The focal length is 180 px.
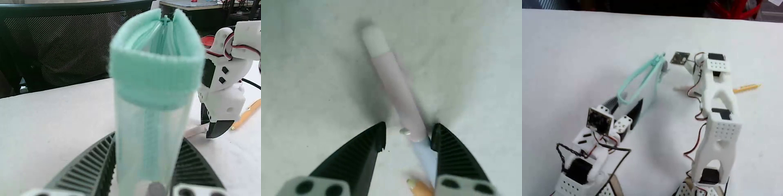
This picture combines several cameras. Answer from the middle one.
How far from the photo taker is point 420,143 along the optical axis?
0.470 ft

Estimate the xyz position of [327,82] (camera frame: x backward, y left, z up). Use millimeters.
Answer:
(-125, 47, 11)

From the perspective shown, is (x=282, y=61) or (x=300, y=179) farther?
(x=282, y=61)

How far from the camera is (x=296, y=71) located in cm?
12.1

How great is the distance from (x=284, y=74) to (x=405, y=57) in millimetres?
80

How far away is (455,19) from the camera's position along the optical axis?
11.1 cm

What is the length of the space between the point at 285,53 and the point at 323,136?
65 mm

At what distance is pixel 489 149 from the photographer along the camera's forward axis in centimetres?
15.5

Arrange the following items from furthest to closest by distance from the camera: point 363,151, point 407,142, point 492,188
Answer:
point 407,142, point 363,151, point 492,188

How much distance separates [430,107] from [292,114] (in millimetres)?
102

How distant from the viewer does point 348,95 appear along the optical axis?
0.426 ft

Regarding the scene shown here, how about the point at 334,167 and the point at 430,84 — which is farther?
the point at 430,84

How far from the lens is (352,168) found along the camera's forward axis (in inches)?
3.59

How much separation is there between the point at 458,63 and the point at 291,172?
0.535 ft

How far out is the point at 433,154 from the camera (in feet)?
0.458

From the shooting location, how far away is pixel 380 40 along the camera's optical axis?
0.113m

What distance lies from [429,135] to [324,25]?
0.350ft

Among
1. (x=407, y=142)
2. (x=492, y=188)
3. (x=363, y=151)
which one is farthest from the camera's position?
(x=407, y=142)

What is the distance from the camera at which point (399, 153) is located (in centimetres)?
15.4

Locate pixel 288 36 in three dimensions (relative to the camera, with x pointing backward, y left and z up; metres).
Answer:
(-0.112, 0.065, 0.037)

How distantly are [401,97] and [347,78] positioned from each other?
0.039 m

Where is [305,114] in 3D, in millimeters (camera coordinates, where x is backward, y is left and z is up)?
(-135, 67, -12)
